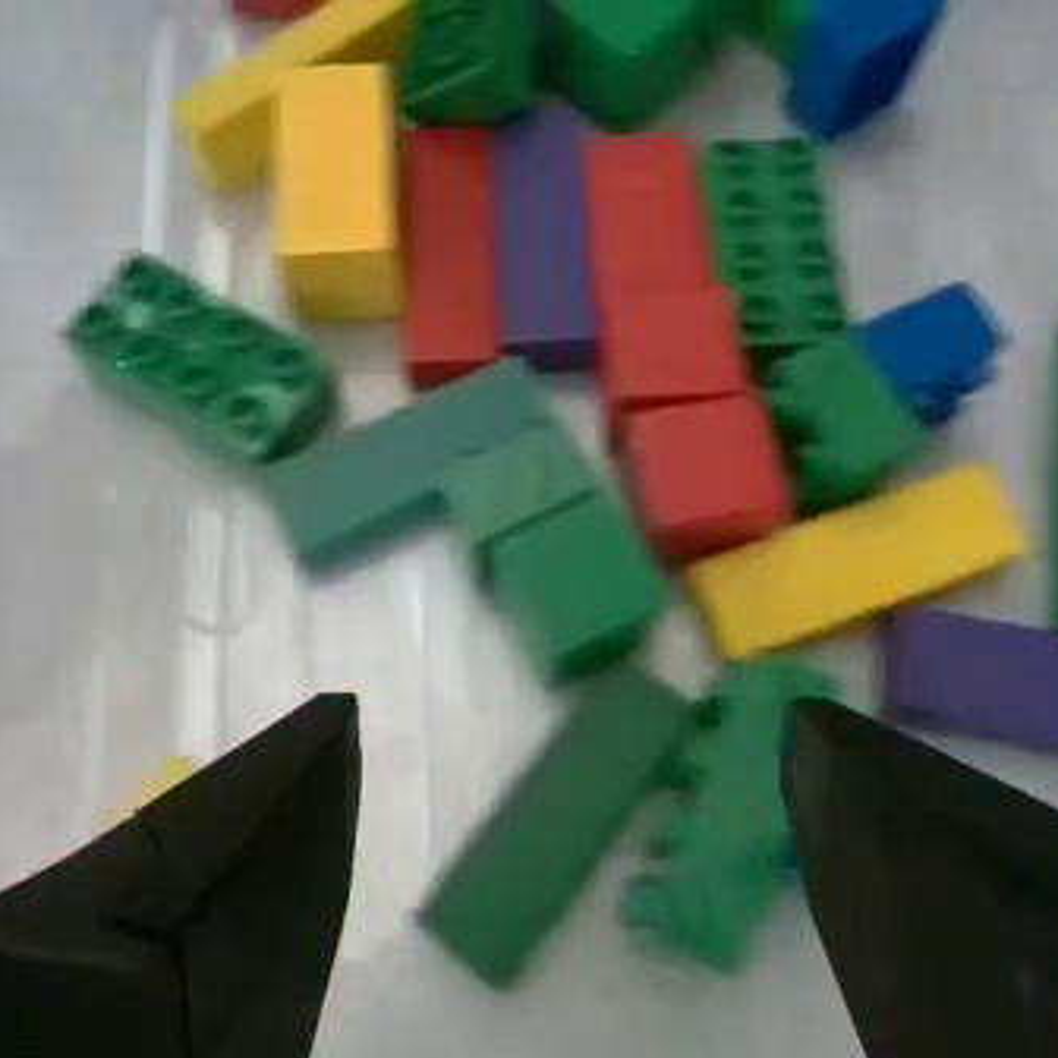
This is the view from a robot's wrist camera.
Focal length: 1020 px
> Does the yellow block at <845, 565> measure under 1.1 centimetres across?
No
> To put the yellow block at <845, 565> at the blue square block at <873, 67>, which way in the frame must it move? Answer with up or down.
Up
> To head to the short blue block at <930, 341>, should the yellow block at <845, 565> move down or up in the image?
Up
